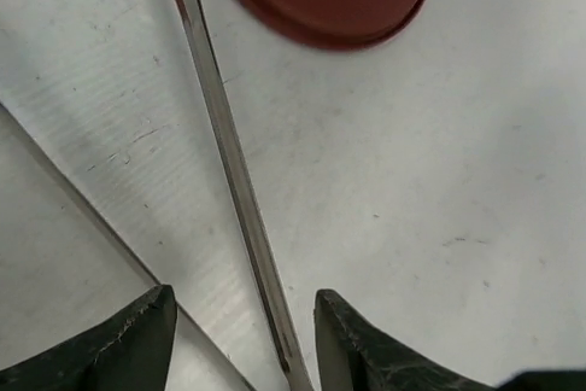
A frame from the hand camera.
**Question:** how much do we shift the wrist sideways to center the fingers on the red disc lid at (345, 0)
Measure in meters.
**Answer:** Right: 0.047 m

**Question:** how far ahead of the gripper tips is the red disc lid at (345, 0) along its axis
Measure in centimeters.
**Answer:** 16.3 cm

